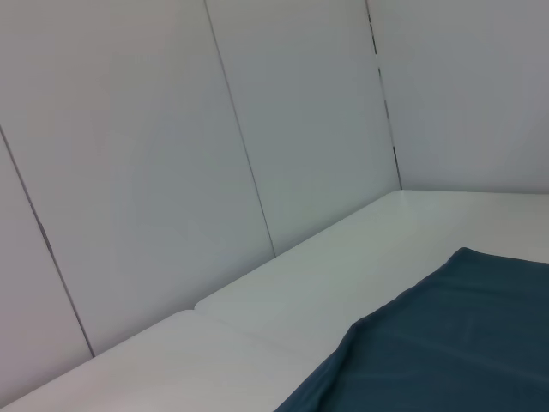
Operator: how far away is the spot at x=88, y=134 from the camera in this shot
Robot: 32.4 in
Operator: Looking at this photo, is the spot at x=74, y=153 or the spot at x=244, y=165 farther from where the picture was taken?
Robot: The spot at x=244, y=165
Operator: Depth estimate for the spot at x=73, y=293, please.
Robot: 33.0 in
